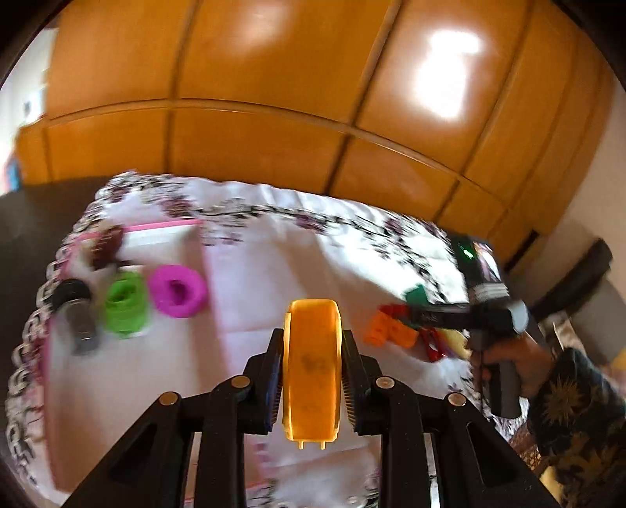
I'd like the distance from the camera to the pink-edged tray at pixel [164, 229]. Use centimetres. 26.9cm
nearer the camera? the spot at pixel [184, 243] or the spot at pixel [482, 315] the spot at pixel [482, 315]
Estimate the camera's range to the spot at pixel [421, 296]. Use centimetres. 31.4cm
Assess if the spot at pixel [146, 393] is at a larger distance from the camera than the spot at pixel [394, 92]. (Y/N) N
